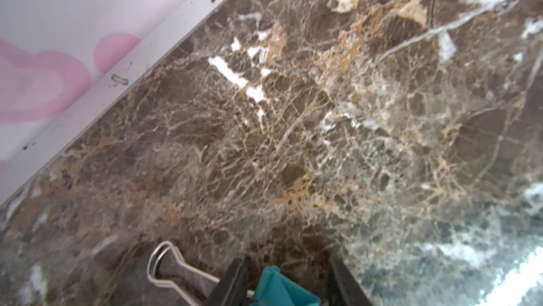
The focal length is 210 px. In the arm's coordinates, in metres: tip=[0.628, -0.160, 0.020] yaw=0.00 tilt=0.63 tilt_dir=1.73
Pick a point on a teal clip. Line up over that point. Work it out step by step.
Teal clip: at (280, 300)
Spot straight below the gripper: (287, 270)
Error right in the image ≈ -0.002 m
Error up in the image ≈ -0.009 m
Image right, in the arm's axes = (cos(yaw), sin(yaw)) = (cos(0.00), sin(0.00)) = (1.000, 0.000)
Image up, in the arm's axes = (-sin(yaw), cos(yaw)) = (0.000, 1.000)
Move = error right × image right + error up × image up = -0.002 × (1.000, 0.000) + (-0.009) × (0.000, 1.000) = (-0.002, -0.009) m
Goal = tip + move = (0.628, -0.160) + (-0.002, -0.009) = (0.626, -0.169) m
Distance to move = √((-0.002)² + (-0.009)²) = 0.009 m
Lined up before the move (within 0.02 m)? 0.009 < 0.02, so yes
